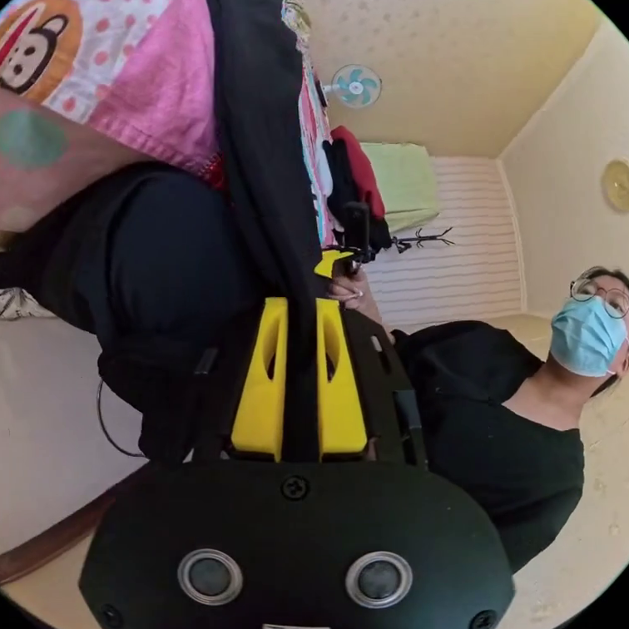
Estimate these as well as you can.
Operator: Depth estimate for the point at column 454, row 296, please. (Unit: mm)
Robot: 2640mm
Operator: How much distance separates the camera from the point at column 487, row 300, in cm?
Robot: 255.4cm
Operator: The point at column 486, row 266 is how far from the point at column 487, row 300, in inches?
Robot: 17.0in
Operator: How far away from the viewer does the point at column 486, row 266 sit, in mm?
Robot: 2494mm
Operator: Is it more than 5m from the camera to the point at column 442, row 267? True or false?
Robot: false
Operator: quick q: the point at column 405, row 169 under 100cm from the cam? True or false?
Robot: false
